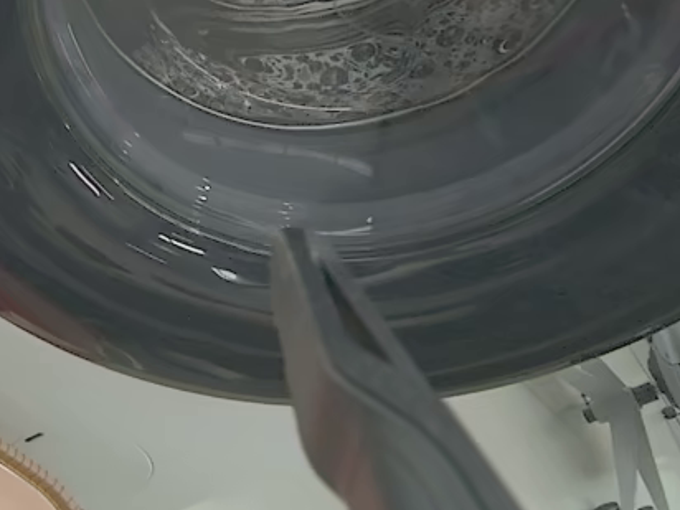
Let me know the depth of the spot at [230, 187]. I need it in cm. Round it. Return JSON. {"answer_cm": 43}
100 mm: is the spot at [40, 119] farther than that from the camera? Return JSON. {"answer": true}
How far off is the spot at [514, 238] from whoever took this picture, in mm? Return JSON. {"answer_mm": 457}
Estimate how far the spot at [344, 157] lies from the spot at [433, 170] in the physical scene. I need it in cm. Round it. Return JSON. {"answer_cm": 5}
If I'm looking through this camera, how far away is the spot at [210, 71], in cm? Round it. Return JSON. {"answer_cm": 40}
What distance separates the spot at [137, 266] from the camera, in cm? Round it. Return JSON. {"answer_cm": 41}
